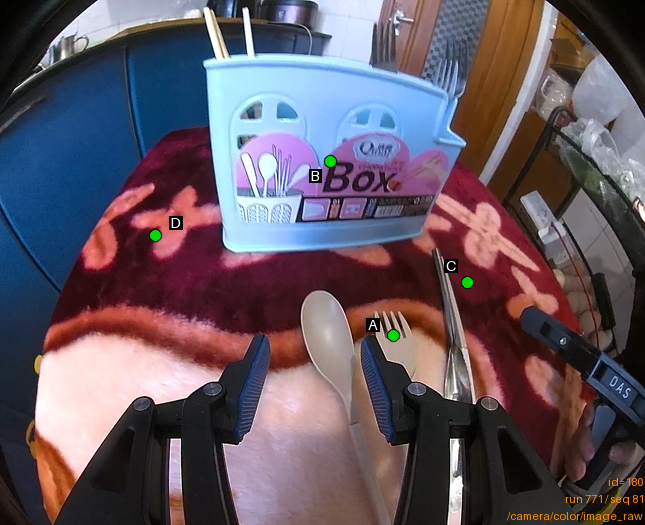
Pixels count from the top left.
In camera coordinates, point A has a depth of 14 centimeters.
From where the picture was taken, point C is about 19 centimeters away.
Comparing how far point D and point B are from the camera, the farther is point D.
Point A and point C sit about 11 centimeters from each other.
